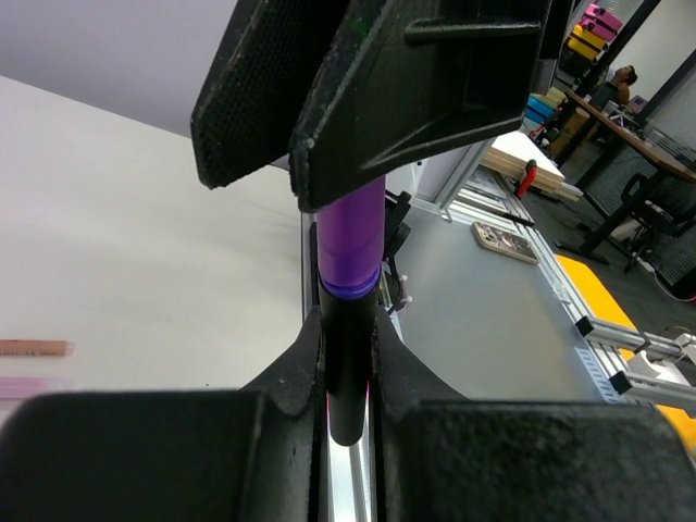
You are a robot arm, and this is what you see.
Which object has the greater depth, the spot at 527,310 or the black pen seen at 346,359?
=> spot at 527,310
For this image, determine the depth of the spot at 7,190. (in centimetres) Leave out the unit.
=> 44
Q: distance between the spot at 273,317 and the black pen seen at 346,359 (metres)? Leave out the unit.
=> 0.37
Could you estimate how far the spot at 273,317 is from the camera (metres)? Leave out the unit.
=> 0.47
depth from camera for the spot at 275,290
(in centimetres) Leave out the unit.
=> 50
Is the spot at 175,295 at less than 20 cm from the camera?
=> Nope
